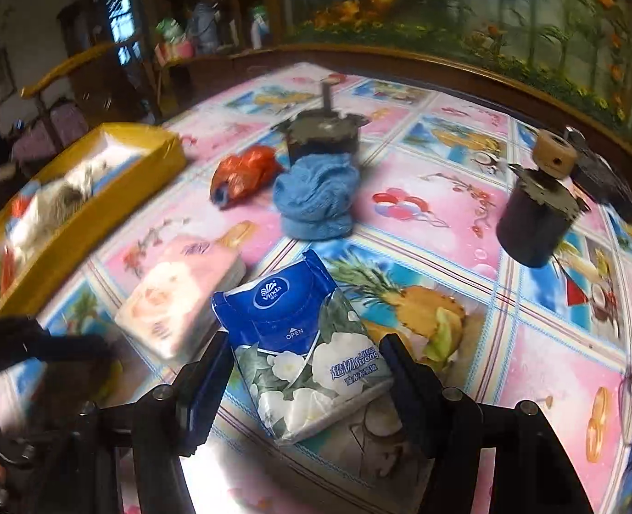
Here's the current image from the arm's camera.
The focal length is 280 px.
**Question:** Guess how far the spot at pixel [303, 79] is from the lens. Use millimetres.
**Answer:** It's 503 mm away.

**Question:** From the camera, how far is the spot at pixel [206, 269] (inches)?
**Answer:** 6.2 in.

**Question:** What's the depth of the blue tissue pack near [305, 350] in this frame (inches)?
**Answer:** Roughly 4.2 in.

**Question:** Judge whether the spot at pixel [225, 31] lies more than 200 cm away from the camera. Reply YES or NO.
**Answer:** NO

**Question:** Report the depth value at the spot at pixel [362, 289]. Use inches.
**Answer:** Approximately 6.9 in.

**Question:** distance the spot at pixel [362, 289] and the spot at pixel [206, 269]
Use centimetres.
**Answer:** That's roughly 9.6 cm.

